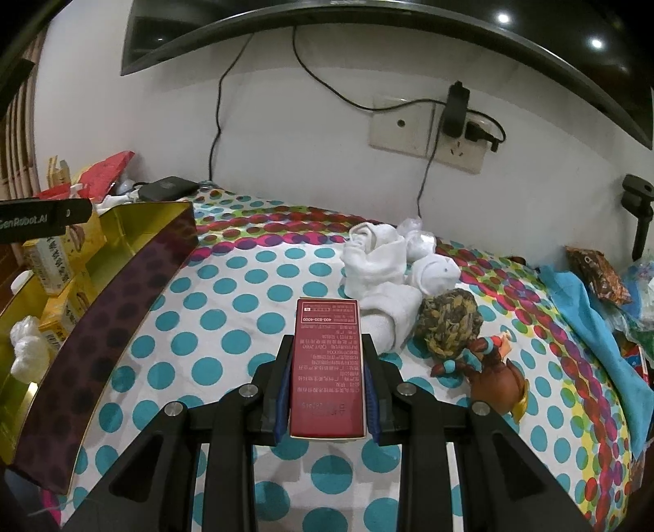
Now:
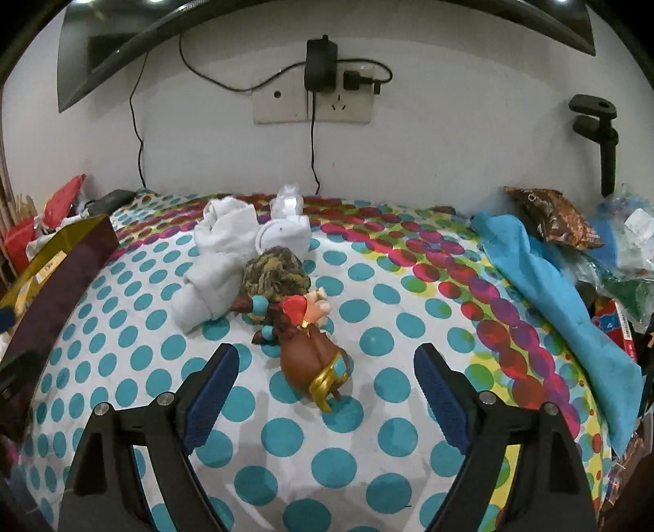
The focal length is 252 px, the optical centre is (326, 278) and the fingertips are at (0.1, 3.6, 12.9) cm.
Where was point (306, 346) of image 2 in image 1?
[512, 377]
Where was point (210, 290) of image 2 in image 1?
[403, 324]
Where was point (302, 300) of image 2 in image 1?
[499, 340]
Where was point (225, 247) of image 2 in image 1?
[387, 277]
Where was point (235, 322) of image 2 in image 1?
[405, 355]
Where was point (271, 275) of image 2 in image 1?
[472, 316]
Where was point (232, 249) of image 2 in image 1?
[393, 279]
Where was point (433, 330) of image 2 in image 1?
[540, 363]
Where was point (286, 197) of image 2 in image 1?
[421, 232]
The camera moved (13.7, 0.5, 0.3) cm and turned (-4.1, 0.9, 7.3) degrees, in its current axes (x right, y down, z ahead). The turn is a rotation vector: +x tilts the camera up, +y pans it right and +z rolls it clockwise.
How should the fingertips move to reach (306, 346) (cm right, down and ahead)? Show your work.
In image 1: (512, 377)
Lens distortion: too large to triangulate
Estimated depth ≈ 12.5 cm
Right of the camera = (x - centre x) · depth / focal length = (306 - 326) · 12.5 / 252 = -1.0 cm
Down from the camera = (y - centre y) · depth / focal length = (346 - 278) · 12.5 / 252 = 3.4 cm
From the fingertips = (right, down, depth) - fingertips = (-1.0, 3.4, 12.5) - (0.1, 3.6, 12.9) = (-1.1, -0.2, -0.4) cm
Between the fingers? yes
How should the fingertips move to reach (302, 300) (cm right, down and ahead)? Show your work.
In image 1: (499, 340)
Lens distortion: too large to triangulate
Estimated depth ≈ 14.2 cm
Right of the camera = (x - centre x) · depth / focal length = (302 - 326) · 14.2 / 252 = -1.4 cm
Down from the camera = (y - centre y) · depth / focal length = (300 - 278) · 14.2 / 252 = 1.2 cm
From the fingertips = (right, down, depth) - fingertips = (-1.4, 1.2, 14.2) - (0.1, 3.6, 12.9) = (-1.5, -2.4, 1.3) cm
Between the fingers? no
